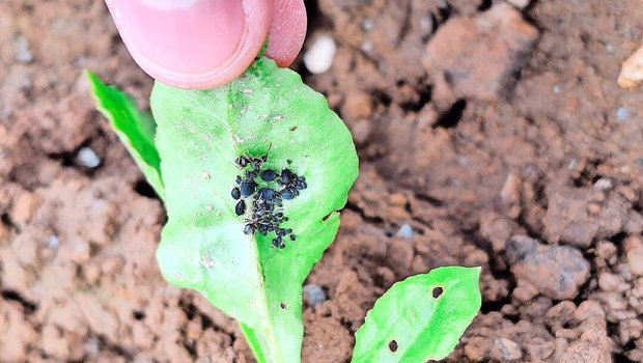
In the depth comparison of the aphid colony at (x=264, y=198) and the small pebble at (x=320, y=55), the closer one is the aphid colony.
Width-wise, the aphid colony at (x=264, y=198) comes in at 0.4 inches.
